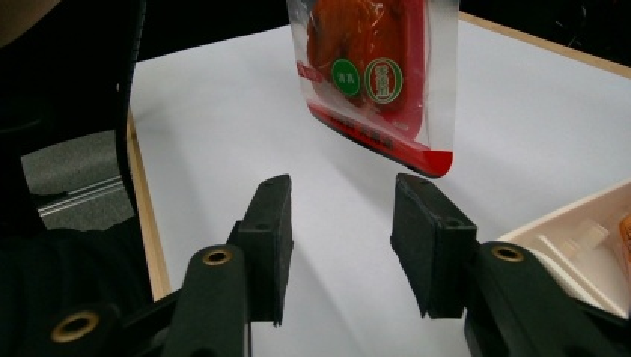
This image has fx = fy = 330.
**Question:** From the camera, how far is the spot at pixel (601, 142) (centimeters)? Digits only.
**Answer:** 29.4

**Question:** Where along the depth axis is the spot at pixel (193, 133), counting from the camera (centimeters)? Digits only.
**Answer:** 34.6

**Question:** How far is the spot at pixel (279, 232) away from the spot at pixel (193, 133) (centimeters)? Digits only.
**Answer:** 30.1

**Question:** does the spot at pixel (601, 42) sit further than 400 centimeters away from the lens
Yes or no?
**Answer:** No

